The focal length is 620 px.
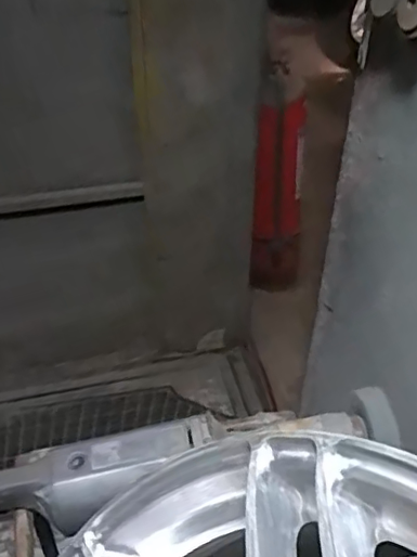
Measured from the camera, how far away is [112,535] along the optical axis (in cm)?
41.8

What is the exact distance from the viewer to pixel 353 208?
0.889 m

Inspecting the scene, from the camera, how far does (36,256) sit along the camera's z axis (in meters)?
1.432

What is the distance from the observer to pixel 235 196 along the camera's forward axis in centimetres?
152.9

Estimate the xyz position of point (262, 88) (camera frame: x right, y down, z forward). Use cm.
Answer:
(12.5, -43.2, 147.0)

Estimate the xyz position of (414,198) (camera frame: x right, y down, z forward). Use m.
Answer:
(0.250, -0.095, 0.758)

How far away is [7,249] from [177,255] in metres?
0.403

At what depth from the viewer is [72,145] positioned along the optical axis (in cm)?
130.7

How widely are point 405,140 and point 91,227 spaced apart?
85.4cm

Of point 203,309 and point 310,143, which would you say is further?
point 203,309

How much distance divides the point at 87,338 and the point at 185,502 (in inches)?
48.01

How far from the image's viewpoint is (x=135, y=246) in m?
1.513

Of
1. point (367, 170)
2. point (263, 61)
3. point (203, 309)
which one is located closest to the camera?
point (367, 170)

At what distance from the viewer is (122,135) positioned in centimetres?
136.6

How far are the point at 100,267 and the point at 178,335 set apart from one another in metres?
0.284

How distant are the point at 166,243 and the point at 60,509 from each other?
982 mm

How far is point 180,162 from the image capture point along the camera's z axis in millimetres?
1458

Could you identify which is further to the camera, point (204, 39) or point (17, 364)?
point (17, 364)

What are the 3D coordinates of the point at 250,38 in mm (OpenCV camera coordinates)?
(92, -509, 1384)

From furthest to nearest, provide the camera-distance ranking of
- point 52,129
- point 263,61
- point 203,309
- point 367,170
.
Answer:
point 203,309
point 263,61
point 52,129
point 367,170

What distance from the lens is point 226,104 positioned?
4.718 ft

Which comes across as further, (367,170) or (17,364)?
(17,364)

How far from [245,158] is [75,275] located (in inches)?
19.23
